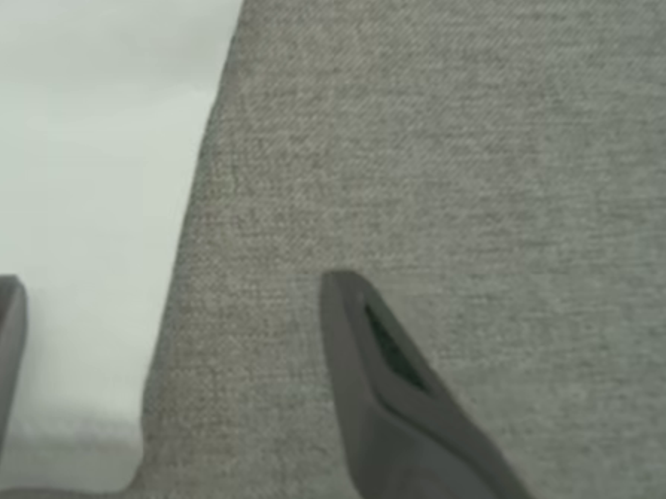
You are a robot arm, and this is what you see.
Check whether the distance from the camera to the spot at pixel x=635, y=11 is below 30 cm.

Yep.

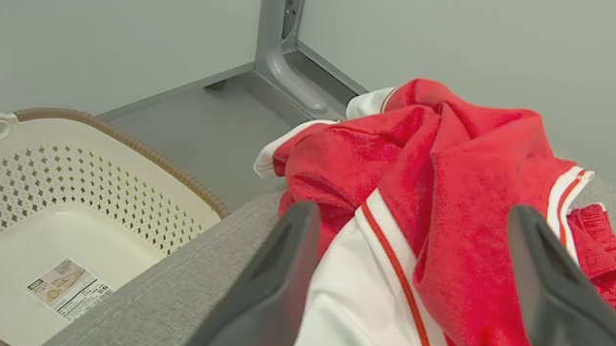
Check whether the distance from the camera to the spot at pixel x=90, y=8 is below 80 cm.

Yep.

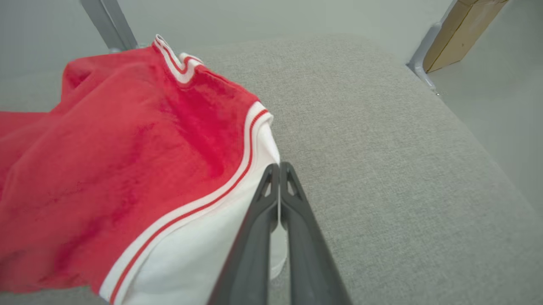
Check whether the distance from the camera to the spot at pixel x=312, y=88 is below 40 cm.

Yep.

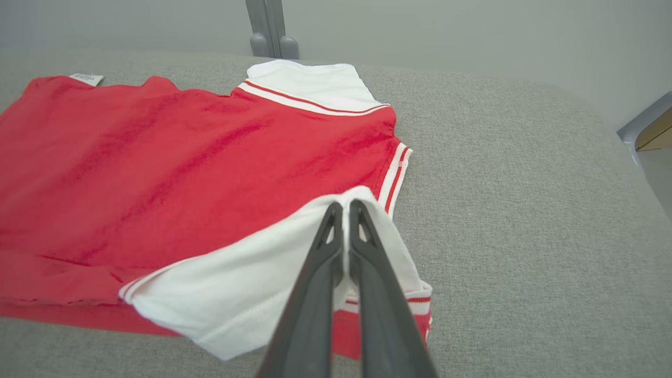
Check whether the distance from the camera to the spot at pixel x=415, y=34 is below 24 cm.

Nope.

